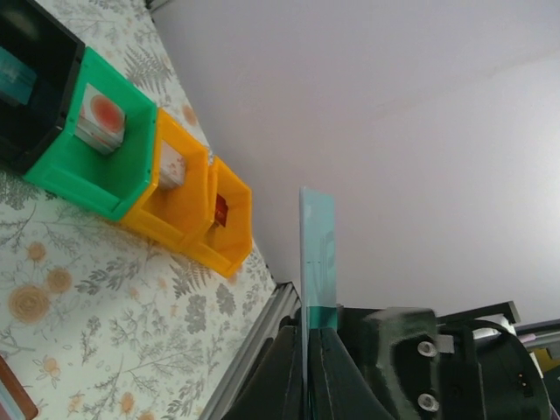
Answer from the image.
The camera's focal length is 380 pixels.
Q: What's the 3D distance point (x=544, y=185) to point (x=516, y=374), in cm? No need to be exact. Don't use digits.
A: Sixty-eight centimetres
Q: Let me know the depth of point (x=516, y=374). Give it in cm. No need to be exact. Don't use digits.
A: Twenty-two centimetres
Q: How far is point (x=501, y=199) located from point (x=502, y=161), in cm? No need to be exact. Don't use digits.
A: Eight centimetres
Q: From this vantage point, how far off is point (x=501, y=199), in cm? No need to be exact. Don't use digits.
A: Seventy-eight centimetres
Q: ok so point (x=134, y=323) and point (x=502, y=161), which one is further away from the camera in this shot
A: Point (x=502, y=161)
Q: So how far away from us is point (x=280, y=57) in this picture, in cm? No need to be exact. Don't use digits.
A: Eighty-one centimetres
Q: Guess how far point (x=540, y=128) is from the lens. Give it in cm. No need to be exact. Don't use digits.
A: Seventy-two centimetres
